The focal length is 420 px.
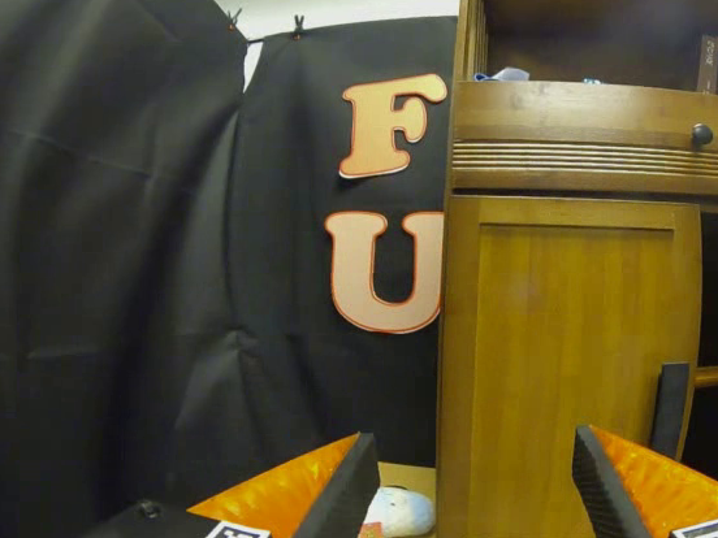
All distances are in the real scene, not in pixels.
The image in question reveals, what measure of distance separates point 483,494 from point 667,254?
14.77 inches

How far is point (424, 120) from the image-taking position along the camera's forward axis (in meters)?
1.00

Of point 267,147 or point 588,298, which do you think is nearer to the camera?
point 588,298

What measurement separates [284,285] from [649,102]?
3.225ft

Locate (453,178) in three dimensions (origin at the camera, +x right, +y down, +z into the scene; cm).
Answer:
(10.0, -11.2, 43.2)

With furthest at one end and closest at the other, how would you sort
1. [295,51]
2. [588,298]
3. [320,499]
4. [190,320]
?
[295,51] > [190,320] > [588,298] > [320,499]

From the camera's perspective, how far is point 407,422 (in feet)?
3.37

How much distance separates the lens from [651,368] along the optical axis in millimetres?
345

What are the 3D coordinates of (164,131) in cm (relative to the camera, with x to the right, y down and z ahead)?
(-49.2, -35.2, 88.2)

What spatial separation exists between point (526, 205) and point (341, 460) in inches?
13.91

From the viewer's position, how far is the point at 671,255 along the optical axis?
339mm

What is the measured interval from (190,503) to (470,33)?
125.8 cm

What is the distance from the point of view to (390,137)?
1.03m

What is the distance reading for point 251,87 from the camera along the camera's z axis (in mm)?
1193

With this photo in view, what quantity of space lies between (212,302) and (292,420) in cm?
42.5

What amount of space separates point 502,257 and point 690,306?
0.21 m

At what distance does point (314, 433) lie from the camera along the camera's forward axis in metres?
1.13

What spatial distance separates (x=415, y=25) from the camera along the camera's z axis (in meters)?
1.07

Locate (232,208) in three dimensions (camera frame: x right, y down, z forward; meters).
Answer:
(-0.355, -0.179, 1.100)

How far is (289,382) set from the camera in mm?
1110

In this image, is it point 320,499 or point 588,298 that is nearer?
point 320,499

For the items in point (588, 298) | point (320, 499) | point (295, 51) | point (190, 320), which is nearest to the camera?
point (320, 499)

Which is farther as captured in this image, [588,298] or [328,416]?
[328,416]
